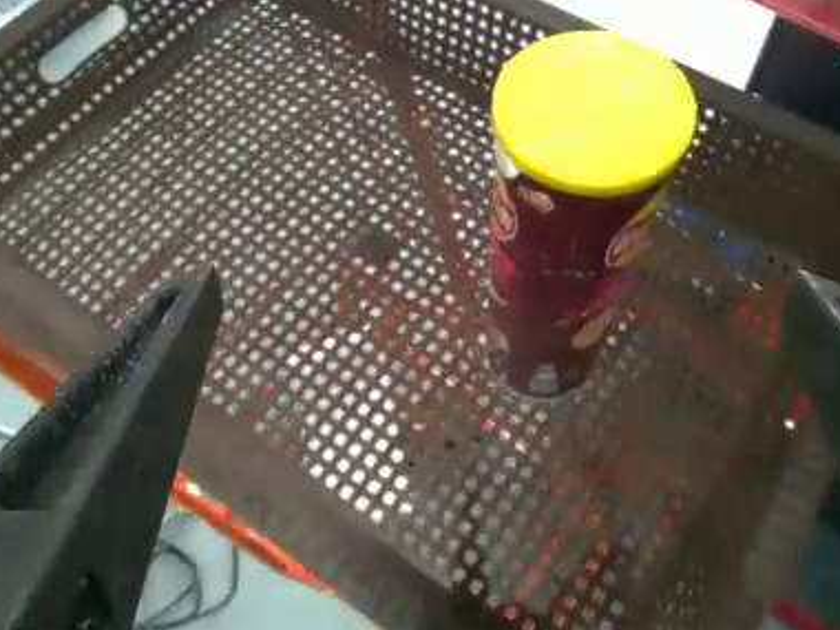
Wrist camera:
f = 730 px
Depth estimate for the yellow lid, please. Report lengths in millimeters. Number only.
281
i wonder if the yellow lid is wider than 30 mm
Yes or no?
Yes
